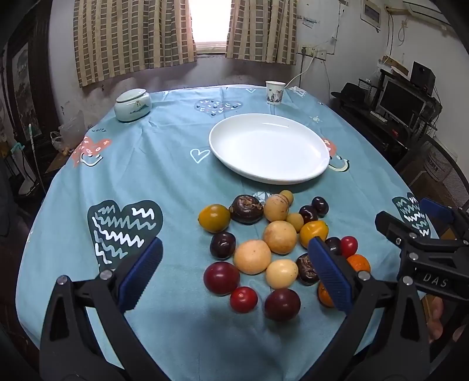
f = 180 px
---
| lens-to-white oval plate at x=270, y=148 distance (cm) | 38.5 |
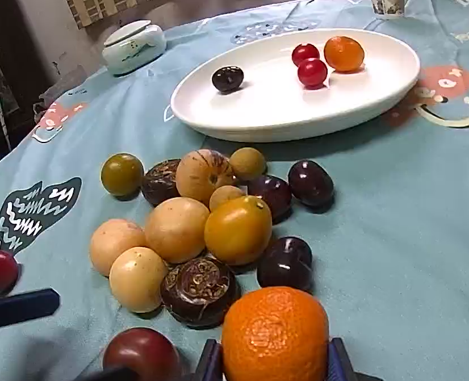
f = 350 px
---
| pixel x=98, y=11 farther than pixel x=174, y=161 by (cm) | 98.6 |
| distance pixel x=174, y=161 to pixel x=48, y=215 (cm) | 16.5 |
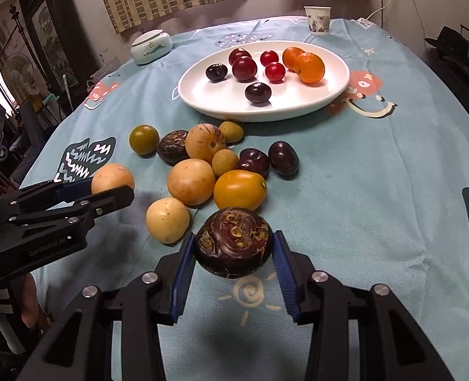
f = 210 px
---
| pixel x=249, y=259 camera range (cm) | 10.4 |
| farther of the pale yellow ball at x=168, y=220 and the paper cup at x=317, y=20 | paper cup |
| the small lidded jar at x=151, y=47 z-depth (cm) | 48.7 |
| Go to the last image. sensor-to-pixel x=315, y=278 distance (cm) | 7.4 |
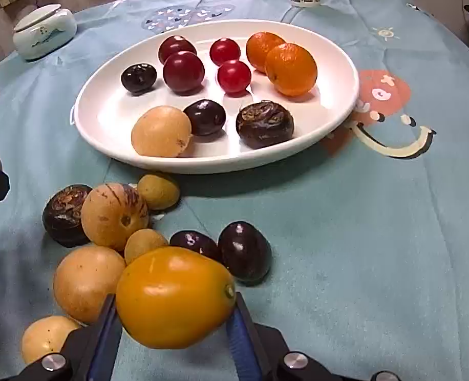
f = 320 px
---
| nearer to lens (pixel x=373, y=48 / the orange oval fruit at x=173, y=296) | orange oval fruit at x=173, y=296 |
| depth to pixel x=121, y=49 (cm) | 42.0 |
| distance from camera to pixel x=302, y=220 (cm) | 19.1 |
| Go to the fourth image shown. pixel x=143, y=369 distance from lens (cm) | 13.7 |
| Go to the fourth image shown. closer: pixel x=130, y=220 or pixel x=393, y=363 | pixel x=393, y=363 |
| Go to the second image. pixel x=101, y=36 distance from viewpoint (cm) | 144.1 |
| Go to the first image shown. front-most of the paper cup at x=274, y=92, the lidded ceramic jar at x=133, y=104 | lidded ceramic jar |
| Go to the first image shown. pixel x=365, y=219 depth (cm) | 25.7 |
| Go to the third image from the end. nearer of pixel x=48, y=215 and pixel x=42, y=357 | pixel x=42, y=357 |
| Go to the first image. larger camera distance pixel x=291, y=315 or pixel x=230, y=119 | pixel x=230, y=119 |
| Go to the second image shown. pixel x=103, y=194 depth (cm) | 33.1 |
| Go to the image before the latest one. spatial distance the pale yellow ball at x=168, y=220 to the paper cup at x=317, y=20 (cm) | 56.4 |
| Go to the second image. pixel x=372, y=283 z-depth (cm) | 16.8 |
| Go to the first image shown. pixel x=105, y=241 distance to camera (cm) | 21.3 |
